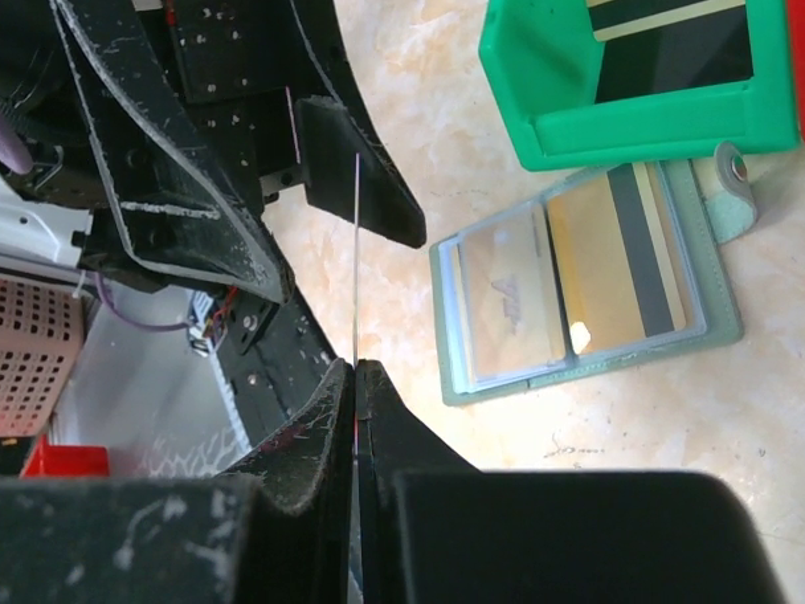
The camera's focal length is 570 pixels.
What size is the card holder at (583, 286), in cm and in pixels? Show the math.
Real size ≈ 16.0 cm
Edge pixels: (434, 308), (715, 243)
Size in the image = √((715 - 434)² + (308 - 243)²) = 288 px
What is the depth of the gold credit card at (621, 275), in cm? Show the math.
Real size ≈ 8.6 cm
Edge pixels: (602, 176), (635, 341)
Size in the image = √((635 - 602)² + (341 - 176)²) = 168 px
Depth = focal length × real size / size in the image = 570 × 8.6 / 168 = 29.2 cm
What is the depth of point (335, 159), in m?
0.221
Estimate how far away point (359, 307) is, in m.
0.418
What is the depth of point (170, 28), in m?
0.207
